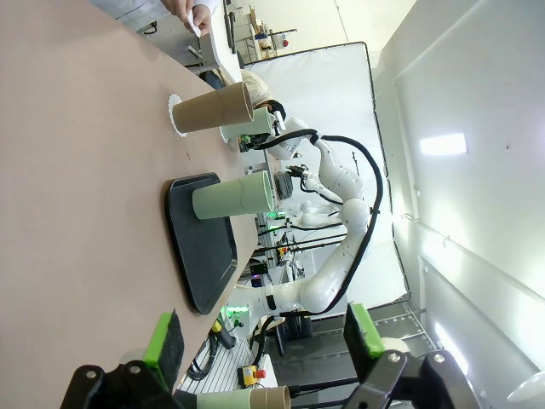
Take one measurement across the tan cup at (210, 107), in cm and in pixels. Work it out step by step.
Real span ≈ 6.9 cm
Edge pixels: (207, 93), (215, 126)
Span in the image = √((215 − 207)² + (126 − 93)²) = 34 px
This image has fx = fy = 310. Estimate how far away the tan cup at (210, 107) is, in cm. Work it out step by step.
Distance = focal length × real span ÷ span in the image = 310 × 6.9 ÷ 34 = 62.9 cm
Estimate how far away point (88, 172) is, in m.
0.324
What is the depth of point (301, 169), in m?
2.741
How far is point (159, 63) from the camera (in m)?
0.561
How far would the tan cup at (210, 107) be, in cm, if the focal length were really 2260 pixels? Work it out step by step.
Distance = focal length × real span ÷ span in the image = 2260 × 6.9 ÷ 34 = 458.6 cm
